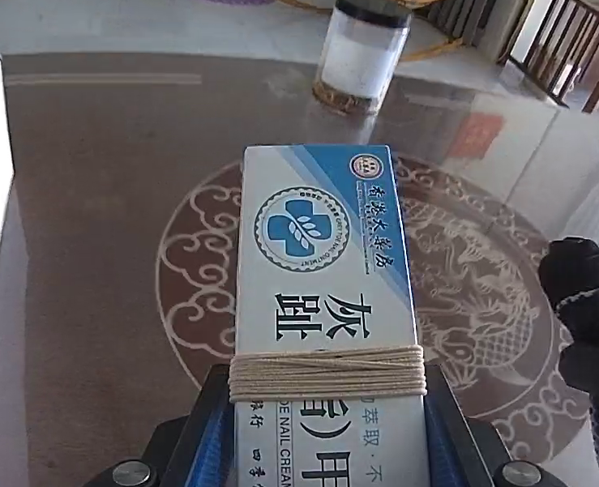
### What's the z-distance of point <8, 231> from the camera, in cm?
31.6 cm

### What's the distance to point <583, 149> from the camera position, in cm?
66.3 cm

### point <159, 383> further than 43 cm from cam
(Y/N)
N

